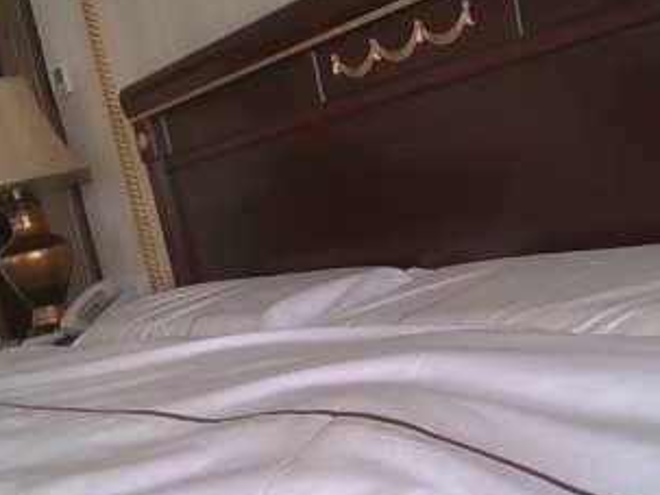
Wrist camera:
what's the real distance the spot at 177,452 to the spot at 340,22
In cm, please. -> 112 centimeters
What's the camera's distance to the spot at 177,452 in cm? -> 62 centimeters
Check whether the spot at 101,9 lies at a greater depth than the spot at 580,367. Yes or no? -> yes
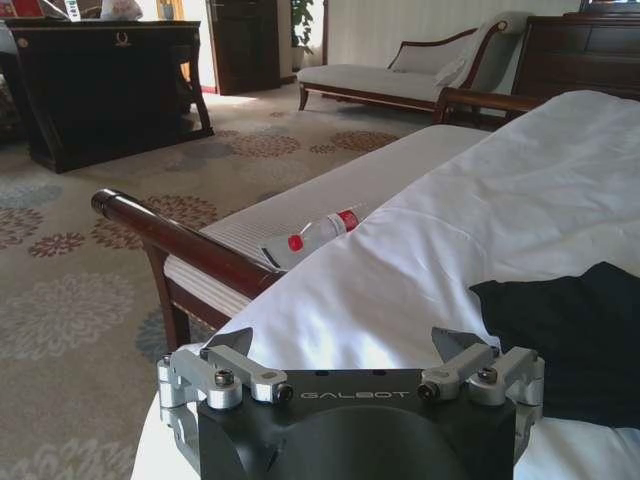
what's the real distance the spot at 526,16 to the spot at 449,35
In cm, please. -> 85 centimeters
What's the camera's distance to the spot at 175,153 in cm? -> 269 centimeters
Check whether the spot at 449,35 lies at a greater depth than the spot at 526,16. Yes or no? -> yes
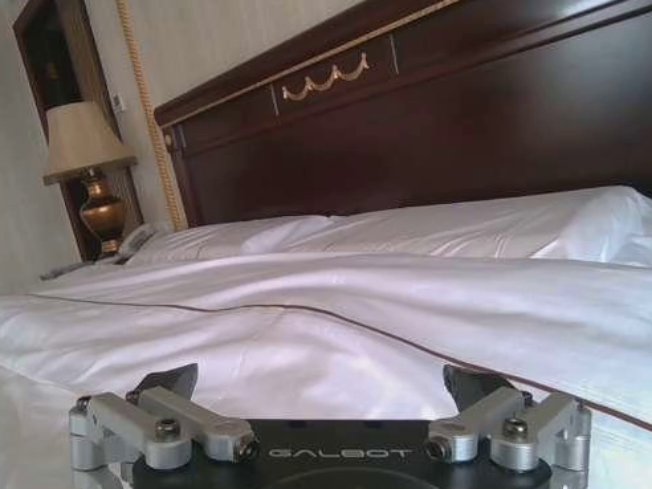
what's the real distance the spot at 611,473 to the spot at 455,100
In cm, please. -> 102 centimeters
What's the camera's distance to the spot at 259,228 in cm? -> 155 centimeters
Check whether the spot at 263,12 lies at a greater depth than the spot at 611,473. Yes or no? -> yes
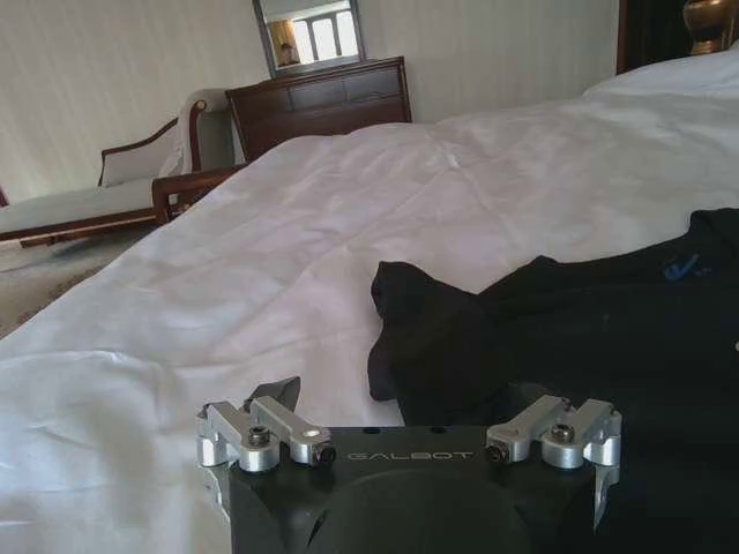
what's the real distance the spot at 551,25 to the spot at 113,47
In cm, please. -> 306 centimeters
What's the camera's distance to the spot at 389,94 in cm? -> 292 centimeters
